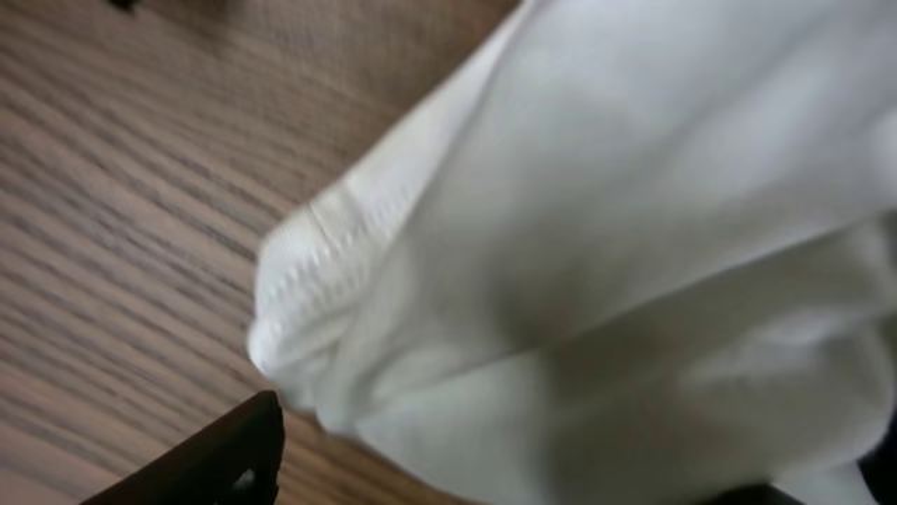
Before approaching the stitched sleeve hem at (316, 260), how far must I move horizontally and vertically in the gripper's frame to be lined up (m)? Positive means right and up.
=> (-0.027, 0.029)
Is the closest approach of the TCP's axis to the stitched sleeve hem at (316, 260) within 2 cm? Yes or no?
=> no
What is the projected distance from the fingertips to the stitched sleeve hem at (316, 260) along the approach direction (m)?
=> 0.015
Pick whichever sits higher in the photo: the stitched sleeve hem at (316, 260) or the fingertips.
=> the stitched sleeve hem at (316, 260)
